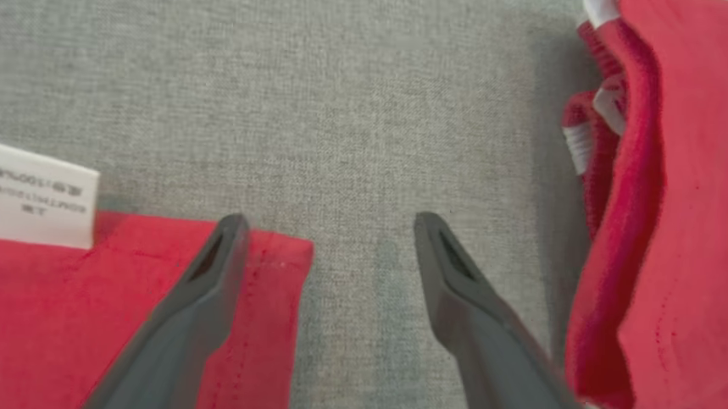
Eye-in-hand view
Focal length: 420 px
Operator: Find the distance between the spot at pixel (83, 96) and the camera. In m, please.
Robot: Approx. 0.113 metres.
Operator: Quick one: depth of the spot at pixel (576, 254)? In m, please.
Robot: Approx. 0.164 metres.
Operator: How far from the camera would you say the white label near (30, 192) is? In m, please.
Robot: Approx. 0.084 metres.
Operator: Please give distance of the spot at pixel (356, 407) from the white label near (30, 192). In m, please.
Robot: Approx. 0.106 metres.
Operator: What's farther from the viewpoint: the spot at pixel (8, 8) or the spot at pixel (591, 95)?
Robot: The spot at pixel (591, 95).
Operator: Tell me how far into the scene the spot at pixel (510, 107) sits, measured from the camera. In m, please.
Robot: Approx. 0.166 metres.
